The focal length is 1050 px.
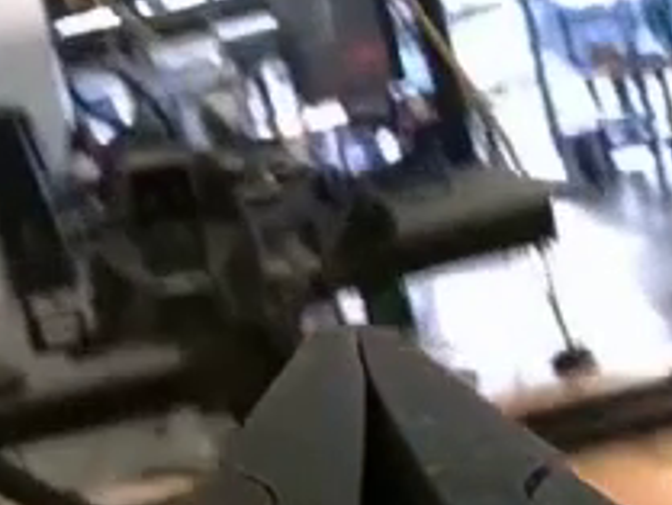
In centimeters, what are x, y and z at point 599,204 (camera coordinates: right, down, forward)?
(146.7, -27.7, 596.1)

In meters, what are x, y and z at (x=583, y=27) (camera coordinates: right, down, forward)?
(1.357, -1.246, 5.796)

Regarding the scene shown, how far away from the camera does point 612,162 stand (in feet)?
19.166

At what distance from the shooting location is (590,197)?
5.933 metres

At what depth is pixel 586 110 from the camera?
5854 millimetres

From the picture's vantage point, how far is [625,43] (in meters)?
5.747

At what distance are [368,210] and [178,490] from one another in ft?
1.012

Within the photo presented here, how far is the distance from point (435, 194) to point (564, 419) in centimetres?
52.7

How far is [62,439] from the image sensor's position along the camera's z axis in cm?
112.7

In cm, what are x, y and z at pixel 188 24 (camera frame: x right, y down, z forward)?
(-80.1, -123.0, 551.7)

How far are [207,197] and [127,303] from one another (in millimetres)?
90

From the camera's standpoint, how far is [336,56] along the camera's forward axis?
1.285 meters

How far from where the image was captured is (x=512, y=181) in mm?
1312

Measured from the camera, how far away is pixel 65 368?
1.155 m

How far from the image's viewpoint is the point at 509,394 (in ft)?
3.095
